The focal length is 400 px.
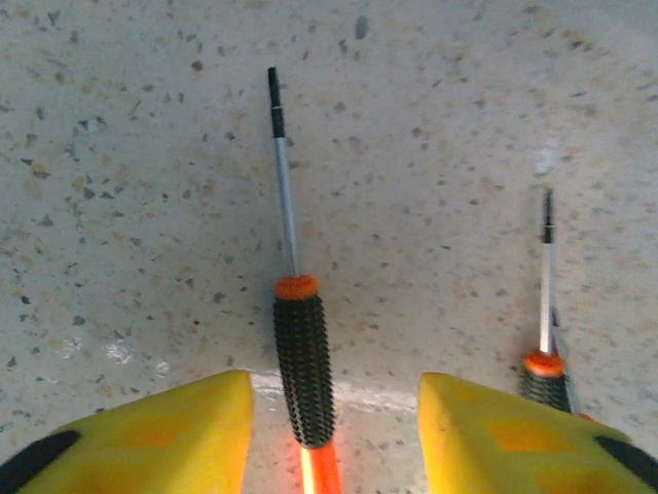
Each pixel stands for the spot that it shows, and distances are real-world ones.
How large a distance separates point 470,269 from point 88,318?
0.104m

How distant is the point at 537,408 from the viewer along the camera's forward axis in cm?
7.1

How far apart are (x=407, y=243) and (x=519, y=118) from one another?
0.047m

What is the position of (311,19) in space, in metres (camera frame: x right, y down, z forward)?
(-0.004, -0.055, 0.097)

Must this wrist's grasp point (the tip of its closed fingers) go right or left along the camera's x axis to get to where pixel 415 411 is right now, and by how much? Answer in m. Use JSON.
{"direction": "right", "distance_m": 0.026}

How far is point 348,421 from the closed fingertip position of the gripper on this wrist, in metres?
0.033

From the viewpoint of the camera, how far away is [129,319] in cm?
10.2

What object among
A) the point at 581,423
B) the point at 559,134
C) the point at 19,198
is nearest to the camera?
the point at 581,423

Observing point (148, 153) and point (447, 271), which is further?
point (447, 271)

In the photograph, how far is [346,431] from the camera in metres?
0.120

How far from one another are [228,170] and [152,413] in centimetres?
5.7

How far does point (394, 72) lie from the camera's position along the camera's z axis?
0.103 meters

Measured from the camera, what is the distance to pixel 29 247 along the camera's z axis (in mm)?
95

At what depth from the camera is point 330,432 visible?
0.110 m

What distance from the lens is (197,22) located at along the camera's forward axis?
0.303 feet

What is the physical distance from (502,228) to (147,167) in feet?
0.321

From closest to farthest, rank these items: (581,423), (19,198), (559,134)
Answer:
1. (581,423)
2. (19,198)
3. (559,134)

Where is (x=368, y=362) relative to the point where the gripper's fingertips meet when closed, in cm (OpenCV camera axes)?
(1.0, 0.0, 2.4)

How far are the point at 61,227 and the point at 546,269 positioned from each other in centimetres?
13.2

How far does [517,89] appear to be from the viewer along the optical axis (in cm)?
11.0

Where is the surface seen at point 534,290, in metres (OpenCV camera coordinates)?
(0.064, 0.014, 0.123)

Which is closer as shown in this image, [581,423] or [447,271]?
[581,423]

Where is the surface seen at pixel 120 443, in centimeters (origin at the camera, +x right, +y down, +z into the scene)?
(-3.3, 3.1, 6.2)

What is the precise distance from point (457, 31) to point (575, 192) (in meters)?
0.059

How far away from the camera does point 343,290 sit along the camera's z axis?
0.112 metres

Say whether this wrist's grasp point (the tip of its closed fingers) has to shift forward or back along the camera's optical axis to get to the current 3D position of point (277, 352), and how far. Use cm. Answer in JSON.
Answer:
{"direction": "forward", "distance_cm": 1.8}

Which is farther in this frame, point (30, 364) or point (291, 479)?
point (291, 479)
